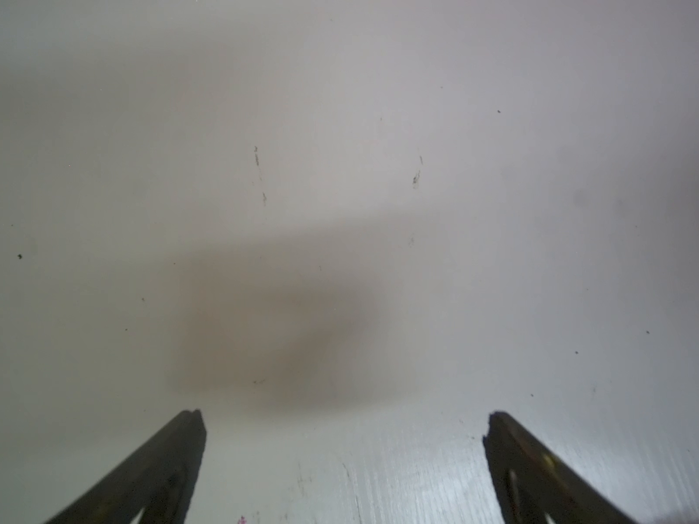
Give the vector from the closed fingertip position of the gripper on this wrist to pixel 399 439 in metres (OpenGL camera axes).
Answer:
(0.028, -0.036, -0.057)

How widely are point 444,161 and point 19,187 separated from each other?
0.25m

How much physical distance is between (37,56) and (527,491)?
0.32 meters

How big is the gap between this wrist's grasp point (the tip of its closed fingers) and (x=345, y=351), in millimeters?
63

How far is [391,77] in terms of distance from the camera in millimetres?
190

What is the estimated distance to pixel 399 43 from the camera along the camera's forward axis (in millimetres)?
195

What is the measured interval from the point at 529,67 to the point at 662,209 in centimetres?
11.7

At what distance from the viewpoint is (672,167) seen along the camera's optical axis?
18.8 centimetres

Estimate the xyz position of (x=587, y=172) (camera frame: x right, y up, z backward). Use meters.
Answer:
(0.148, 0.052, -0.184)

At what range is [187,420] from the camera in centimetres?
8.7

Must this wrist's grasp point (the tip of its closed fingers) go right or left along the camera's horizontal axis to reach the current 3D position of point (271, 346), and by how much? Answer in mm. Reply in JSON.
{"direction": "left", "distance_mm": 41}

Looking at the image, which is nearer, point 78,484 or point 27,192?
point 78,484

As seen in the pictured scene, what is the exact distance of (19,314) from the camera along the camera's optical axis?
15.3 cm

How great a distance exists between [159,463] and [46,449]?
0.13 meters

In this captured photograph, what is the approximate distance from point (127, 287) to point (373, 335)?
13.8cm

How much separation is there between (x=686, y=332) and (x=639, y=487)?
8.4 centimetres

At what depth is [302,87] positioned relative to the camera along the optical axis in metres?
0.18

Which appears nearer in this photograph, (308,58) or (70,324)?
(70,324)

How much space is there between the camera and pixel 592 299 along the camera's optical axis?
0.559 ft

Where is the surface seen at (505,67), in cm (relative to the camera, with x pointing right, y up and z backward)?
(10.3, 12.0, -19.5)

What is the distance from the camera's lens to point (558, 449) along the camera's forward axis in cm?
15.6

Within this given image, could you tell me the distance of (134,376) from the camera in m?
0.15

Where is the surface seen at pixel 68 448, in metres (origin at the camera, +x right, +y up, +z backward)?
(-0.141, -0.087, -0.144)

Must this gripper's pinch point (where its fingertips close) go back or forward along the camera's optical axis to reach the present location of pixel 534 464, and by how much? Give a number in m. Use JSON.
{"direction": "back", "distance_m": 0.023}
